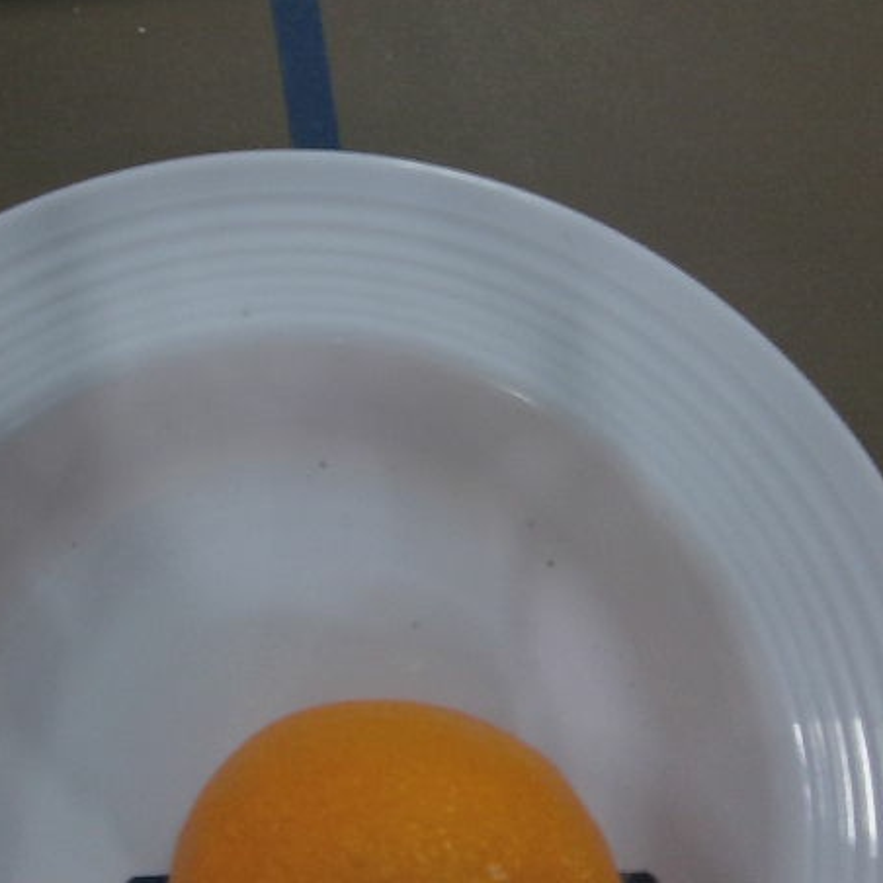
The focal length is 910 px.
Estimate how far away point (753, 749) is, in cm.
15.0
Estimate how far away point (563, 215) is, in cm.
14.7
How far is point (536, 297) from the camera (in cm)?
14.9
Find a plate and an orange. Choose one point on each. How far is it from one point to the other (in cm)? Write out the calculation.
Plate: pixel (211, 444), depth ≈ 16.3 cm
Orange: pixel (354, 790), depth ≈ 13.6 cm
Difference in the image plane ≈ 5.7 cm
Depth difference = 16.3 − 13.6 = 2.7 cm
Straight-line distance = √(difference in the image plane² + depth difference²) = √(5.7² + 2.7²) = 6.3 cm
